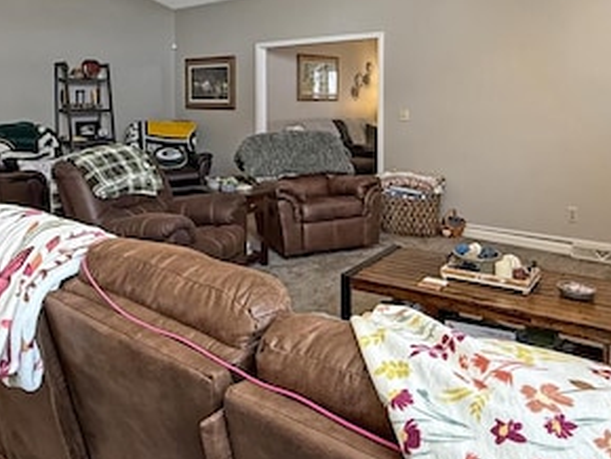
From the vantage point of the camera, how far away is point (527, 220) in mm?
4934

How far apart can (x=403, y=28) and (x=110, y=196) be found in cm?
325

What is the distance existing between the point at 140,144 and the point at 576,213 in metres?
4.70

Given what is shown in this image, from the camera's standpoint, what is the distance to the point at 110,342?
1190mm

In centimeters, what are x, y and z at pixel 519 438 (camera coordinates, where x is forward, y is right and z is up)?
(73, 25, -23)

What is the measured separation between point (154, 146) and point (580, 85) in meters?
4.52

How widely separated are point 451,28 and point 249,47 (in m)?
2.55

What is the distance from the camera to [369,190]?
4.67 m

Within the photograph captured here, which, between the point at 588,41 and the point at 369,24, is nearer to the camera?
the point at 588,41

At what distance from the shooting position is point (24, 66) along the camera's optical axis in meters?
6.08

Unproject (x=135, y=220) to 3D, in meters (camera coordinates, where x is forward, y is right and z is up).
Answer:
(3.26, -0.98, 0.08)

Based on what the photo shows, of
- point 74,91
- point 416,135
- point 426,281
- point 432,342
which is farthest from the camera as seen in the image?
point 74,91

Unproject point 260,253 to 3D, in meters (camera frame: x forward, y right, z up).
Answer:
(4.41, -0.35, -0.14)

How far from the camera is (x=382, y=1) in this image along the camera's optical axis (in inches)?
212

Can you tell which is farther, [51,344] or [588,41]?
[588,41]

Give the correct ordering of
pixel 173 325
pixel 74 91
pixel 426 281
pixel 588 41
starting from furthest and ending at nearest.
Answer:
1. pixel 74 91
2. pixel 588 41
3. pixel 426 281
4. pixel 173 325

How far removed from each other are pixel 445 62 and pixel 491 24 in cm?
52

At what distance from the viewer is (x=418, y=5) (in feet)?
16.9

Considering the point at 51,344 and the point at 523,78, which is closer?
the point at 51,344

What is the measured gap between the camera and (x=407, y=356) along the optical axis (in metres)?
0.89

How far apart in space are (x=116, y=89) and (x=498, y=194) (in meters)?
4.67

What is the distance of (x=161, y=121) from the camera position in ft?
23.9

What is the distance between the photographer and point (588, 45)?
4.34 meters
